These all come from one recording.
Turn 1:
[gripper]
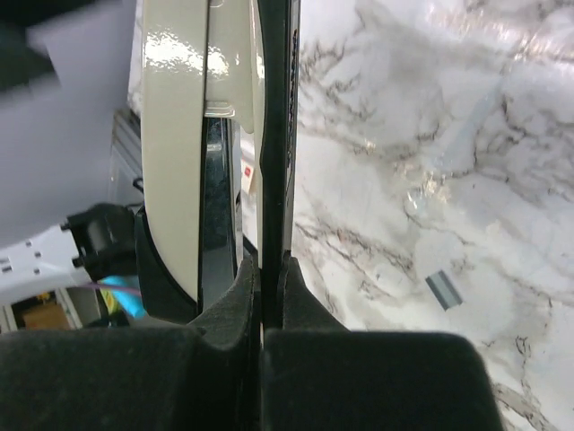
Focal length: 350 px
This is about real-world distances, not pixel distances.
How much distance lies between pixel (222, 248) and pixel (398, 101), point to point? 7.6 inches
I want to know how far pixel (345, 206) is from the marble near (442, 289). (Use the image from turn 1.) 4.1 inches
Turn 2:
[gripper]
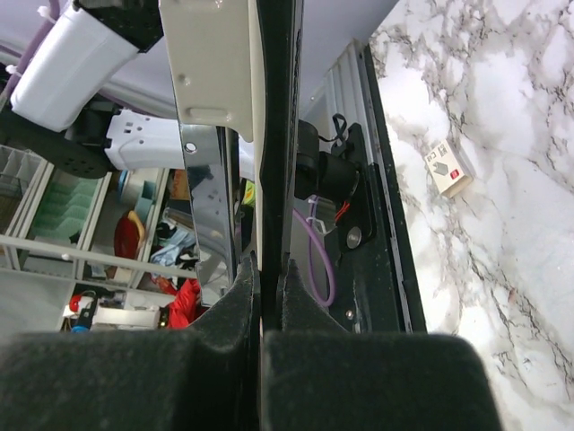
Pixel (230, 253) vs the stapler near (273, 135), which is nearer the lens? the stapler near (273, 135)
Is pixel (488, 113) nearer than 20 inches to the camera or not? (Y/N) Y
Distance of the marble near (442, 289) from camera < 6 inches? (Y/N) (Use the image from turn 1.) N
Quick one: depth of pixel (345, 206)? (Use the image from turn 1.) 12.2 inches
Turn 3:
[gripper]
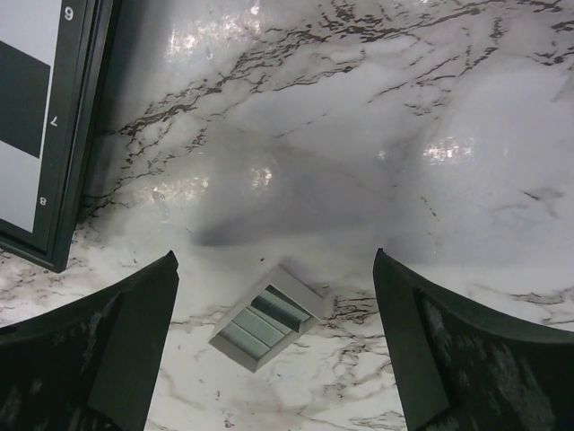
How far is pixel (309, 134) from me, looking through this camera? 5.2 inches
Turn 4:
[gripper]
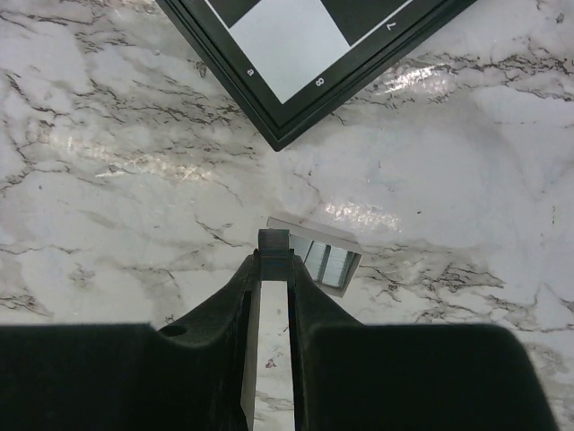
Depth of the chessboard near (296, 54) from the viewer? 5.7 inches
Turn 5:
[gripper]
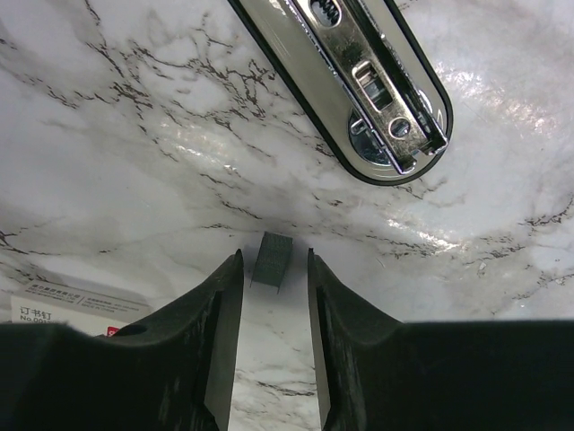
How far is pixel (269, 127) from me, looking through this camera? 5.1 inches
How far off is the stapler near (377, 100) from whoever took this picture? 3.8 inches
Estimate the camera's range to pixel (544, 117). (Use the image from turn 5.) 4.9 inches
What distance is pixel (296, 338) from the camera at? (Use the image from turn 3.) 7.1 inches
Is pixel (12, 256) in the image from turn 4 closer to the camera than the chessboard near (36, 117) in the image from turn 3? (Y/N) N
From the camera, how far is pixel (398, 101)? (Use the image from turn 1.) 10.2 inches
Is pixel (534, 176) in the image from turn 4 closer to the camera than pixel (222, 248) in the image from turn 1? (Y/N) N
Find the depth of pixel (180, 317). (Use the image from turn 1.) 5.7 inches
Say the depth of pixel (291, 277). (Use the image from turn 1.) 4.5 inches
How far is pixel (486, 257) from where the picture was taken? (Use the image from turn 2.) 12.2 inches
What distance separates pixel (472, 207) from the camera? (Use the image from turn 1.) 9.3 inches
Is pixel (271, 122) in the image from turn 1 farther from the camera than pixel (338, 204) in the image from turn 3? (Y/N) N
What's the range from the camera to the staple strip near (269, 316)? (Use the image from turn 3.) 6.9 inches
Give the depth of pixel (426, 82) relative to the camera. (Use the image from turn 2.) 17.2 inches
